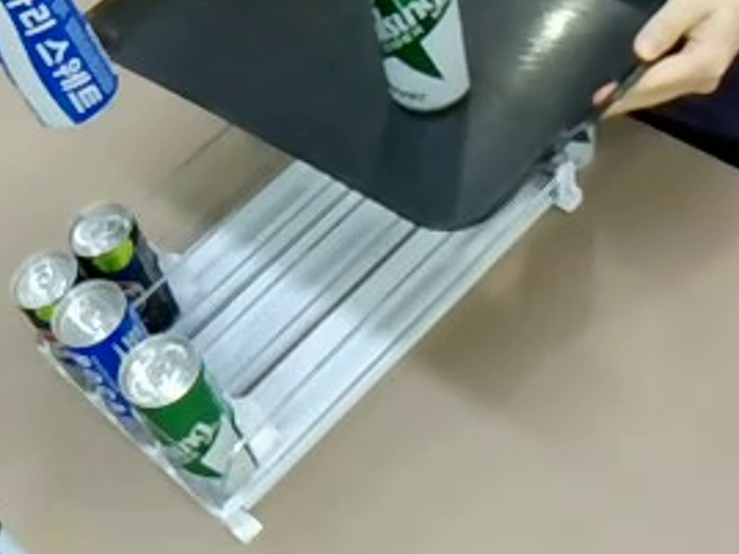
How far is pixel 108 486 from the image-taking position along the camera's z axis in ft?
2.346

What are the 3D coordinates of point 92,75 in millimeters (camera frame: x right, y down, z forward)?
(-145, -109, 513)

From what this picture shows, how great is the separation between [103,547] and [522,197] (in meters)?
0.424

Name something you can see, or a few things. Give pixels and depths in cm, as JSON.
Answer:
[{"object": "tray", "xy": [246, 31], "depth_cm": 74.5}]

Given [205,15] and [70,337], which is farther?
[205,15]

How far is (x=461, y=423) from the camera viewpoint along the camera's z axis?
2.274ft

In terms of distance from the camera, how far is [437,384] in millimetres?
716

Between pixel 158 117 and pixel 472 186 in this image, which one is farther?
pixel 158 117

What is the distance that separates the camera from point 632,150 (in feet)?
2.686

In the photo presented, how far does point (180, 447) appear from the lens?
2.027ft

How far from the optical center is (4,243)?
0.895m

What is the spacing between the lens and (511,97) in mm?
650

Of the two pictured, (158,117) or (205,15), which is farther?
(158,117)

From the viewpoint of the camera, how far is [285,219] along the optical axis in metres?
0.831

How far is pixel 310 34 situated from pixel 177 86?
104 millimetres

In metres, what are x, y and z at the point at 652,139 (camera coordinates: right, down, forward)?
(0.238, -0.119, 0.821)

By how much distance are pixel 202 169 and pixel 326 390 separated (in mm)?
280

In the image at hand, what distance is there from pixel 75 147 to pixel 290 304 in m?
0.327
